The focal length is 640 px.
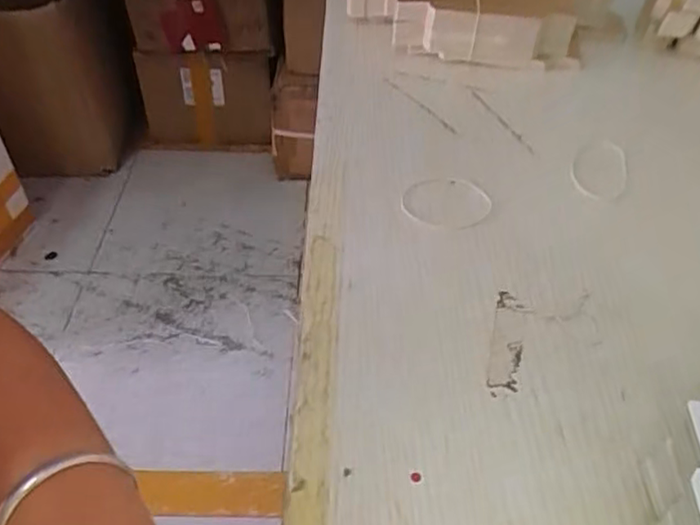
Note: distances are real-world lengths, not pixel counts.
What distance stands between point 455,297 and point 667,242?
143 millimetres

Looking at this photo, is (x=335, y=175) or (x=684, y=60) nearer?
(x=335, y=175)

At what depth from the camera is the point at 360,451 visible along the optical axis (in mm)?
306

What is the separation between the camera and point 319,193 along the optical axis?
438 mm

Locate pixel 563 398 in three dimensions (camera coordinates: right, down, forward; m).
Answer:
(0.110, 0.070, 0.331)

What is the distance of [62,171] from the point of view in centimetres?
164.8

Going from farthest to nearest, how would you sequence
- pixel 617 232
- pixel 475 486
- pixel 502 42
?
1. pixel 502 42
2. pixel 617 232
3. pixel 475 486

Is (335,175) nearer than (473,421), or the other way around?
(473,421)

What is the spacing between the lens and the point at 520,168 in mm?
465

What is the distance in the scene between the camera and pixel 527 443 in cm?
31.6

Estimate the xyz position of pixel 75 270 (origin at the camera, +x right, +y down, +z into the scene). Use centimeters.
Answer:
(-61.0, 1.8, 143.6)

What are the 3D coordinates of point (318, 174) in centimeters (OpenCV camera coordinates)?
(-2.2, -6.1, 44.7)

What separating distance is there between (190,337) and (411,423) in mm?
1024

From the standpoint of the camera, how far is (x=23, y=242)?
1408mm

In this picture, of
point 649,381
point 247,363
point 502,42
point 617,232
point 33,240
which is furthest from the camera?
point 33,240

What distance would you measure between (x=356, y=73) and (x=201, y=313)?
88.1 cm

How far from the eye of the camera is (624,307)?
0.373 meters

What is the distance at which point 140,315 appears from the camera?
51.90 inches

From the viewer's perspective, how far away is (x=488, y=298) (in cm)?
37.4

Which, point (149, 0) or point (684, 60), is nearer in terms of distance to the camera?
point (684, 60)

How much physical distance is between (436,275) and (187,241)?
1.149 meters

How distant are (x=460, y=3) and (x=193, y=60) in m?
1.088

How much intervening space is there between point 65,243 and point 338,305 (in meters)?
1.238
